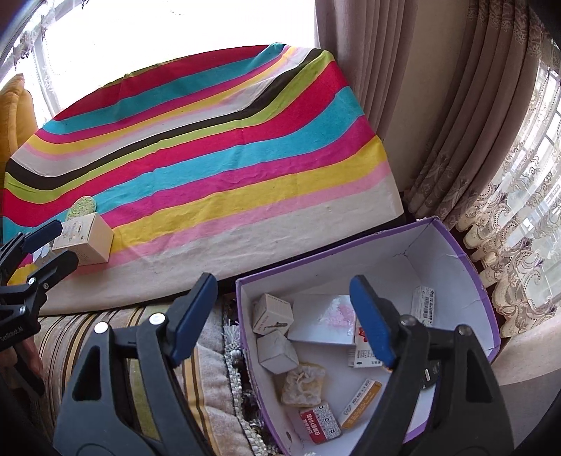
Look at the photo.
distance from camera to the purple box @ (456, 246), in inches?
9.5 inches or so.
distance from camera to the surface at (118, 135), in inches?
Approximately 17.1 inches.
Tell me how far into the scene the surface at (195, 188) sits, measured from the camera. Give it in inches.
I'd estimate 11.9 inches.
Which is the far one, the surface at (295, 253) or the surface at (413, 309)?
Probably the surface at (413, 309).
